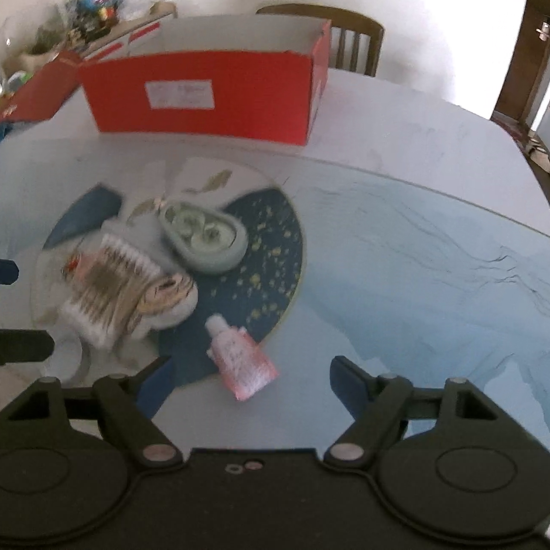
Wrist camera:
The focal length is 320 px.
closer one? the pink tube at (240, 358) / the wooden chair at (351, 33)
the pink tube
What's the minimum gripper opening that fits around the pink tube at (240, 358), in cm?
roughly 2.6 centimeters
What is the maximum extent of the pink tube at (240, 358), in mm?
roughly 52 millimeters
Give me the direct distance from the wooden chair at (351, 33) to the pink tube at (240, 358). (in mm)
roughly 1156 millimeters
